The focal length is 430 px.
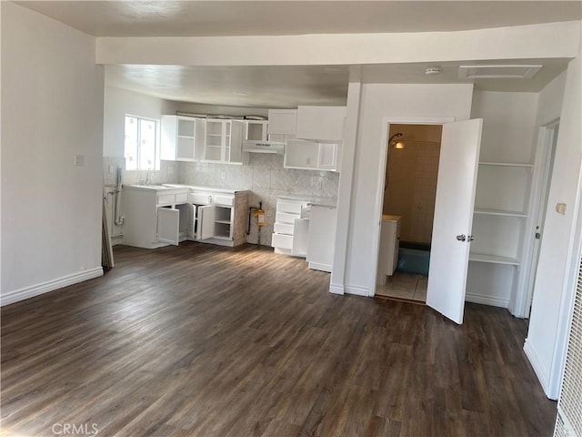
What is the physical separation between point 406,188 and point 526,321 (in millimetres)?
3750

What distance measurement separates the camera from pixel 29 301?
12.7ft

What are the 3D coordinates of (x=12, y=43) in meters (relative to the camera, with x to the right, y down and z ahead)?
(-2.30, -1.44, 3.57)

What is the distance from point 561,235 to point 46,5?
431 centimetres

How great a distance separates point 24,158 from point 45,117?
0.44 m

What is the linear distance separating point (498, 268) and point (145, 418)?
3951mm

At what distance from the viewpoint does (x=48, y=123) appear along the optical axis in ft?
13.0

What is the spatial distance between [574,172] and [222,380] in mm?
2661

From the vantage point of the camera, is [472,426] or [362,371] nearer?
[472,426]

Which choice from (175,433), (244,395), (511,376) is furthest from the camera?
(511,376)

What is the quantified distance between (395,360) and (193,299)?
6.74 ft

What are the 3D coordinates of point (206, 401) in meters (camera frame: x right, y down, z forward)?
(-0.48, 1.05, 2.49)

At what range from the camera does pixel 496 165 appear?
461cm

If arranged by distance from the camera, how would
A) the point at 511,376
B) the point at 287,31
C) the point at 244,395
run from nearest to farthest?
1. the point at 244,395
2. the point at 511,376
3. the point at 287,31

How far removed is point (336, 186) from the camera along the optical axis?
7.10m

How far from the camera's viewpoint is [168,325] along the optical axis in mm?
3584

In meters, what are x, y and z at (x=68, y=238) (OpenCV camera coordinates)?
(-2.25, 0.20, 4.38)

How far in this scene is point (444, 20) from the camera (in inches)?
126

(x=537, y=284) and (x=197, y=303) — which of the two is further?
(x=197, y=303)

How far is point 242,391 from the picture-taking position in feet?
8.61

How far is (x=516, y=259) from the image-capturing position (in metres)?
4.55

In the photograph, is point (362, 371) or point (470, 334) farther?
point (470, 334)

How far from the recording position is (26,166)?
3797 millimetres
